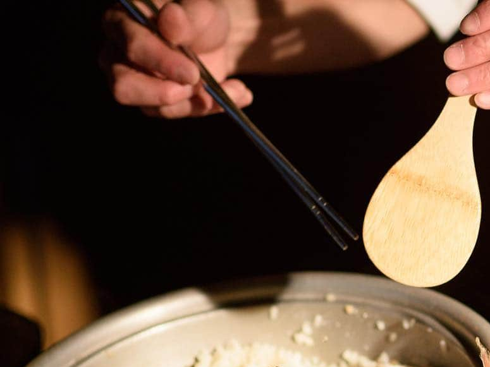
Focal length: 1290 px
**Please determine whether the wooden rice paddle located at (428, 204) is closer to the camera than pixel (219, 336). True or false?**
true

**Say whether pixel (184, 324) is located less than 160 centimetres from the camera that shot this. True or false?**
true

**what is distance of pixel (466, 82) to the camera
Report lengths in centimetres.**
It's roughly 64.3 centimetres from the lens.

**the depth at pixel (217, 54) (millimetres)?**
Approximately 926 millimetres.

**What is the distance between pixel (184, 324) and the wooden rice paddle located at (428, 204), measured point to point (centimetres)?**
23.0 centimetres or so.

